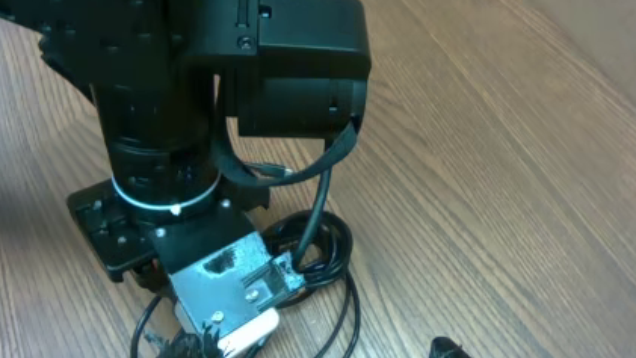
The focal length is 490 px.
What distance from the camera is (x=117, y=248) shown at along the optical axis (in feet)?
0.872

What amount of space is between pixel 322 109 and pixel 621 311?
1.235 feet

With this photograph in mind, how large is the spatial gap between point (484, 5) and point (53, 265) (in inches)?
22.33

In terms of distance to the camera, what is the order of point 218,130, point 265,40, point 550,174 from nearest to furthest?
1. point 265,40
2. point 218,130
3. point 550,174

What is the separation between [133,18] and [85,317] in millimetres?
323

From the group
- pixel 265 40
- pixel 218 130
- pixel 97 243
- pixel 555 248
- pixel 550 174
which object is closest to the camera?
pixel 265 40

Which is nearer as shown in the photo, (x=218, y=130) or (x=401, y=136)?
(x=218, y=130)

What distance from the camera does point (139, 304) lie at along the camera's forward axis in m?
0.410

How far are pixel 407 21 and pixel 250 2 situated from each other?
0.433 meters

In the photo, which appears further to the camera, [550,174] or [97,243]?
[550,174]

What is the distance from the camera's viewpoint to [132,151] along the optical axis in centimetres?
23.1

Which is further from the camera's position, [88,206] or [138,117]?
[88,206]

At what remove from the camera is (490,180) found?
19.36 inches

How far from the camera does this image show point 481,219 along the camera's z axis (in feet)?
1.540

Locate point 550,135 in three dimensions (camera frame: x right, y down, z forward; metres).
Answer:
(0.252, -0.048, 0.526)

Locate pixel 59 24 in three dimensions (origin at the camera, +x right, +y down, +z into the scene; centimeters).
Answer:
(-8.2, -4.9, 15.6)

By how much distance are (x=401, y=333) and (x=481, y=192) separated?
0.544ft

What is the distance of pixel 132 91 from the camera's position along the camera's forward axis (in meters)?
0.197

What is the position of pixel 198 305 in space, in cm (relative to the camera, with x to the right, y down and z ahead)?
(-6.1, 6.5, 25.2)

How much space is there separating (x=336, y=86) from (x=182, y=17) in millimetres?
74

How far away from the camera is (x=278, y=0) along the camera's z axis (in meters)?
0.208

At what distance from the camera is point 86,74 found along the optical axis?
0.175 meters

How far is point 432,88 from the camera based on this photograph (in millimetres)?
547
